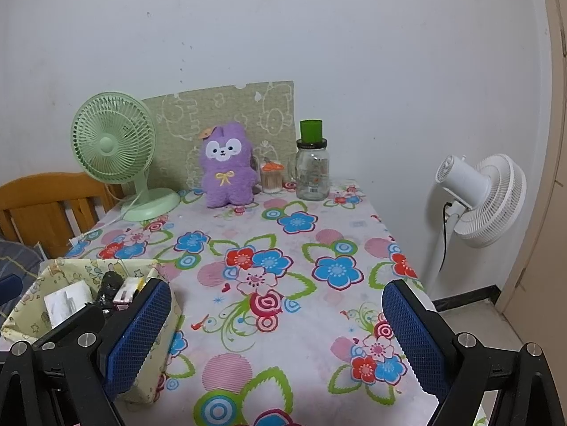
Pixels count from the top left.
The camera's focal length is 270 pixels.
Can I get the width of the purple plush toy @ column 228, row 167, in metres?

0.125

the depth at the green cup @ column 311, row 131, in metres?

0.596

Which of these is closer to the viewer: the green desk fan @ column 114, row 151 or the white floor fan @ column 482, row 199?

green desk fan

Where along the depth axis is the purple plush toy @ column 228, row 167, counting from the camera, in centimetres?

64.4

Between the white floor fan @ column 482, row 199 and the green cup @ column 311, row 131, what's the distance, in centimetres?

51.2

